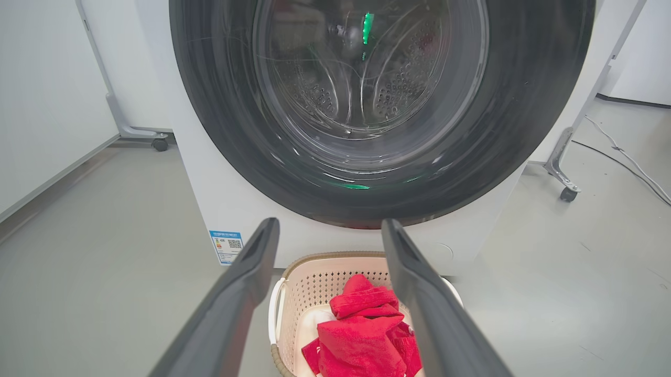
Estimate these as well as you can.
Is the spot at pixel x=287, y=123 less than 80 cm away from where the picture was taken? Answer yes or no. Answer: yes
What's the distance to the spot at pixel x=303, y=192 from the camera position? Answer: ~43.8 cm
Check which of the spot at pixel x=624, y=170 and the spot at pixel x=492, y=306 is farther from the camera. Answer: the spot at pixel x=624, y=170
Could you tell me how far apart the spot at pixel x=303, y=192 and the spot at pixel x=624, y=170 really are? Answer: ~165.2 cm
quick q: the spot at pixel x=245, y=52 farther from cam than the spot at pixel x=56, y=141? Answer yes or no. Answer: no
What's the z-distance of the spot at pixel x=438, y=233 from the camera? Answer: ~51.6 cm
